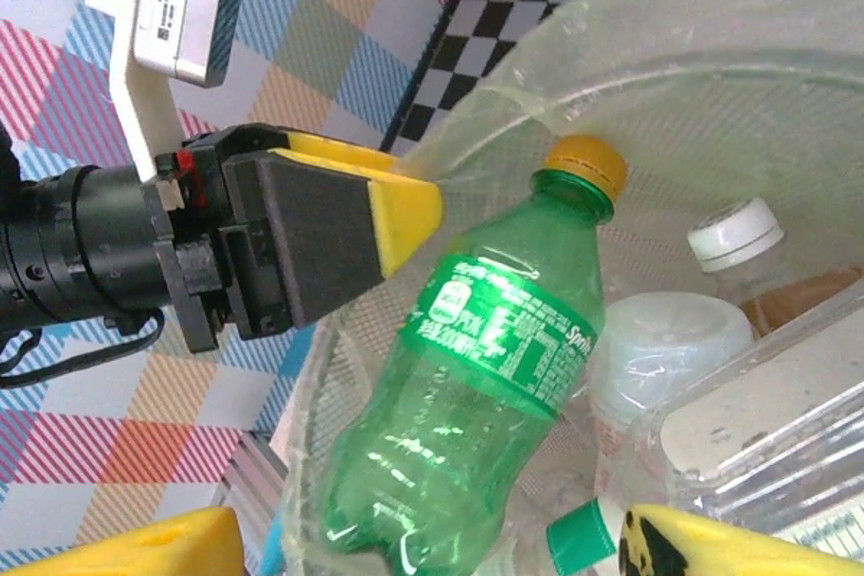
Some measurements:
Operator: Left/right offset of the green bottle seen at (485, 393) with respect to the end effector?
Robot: Right 1.7 cm
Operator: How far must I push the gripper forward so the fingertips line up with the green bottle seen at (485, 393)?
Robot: 7.3 cm
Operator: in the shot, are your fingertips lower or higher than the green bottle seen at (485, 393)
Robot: Lower
